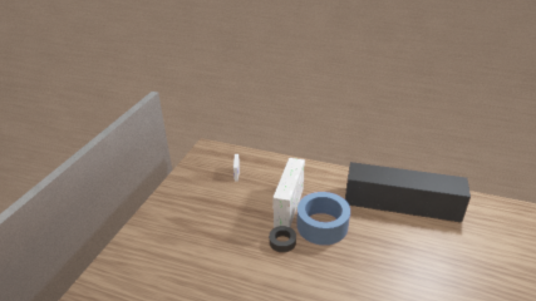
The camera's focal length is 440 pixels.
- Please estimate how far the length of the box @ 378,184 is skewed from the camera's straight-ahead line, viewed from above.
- 75 deg
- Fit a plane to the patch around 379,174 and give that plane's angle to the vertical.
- 90 deg
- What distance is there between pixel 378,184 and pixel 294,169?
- 7 inches
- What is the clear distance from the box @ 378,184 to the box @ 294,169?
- 4 inches
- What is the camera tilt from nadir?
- 55 deg
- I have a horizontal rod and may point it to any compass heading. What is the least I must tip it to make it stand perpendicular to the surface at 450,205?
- 0 deg
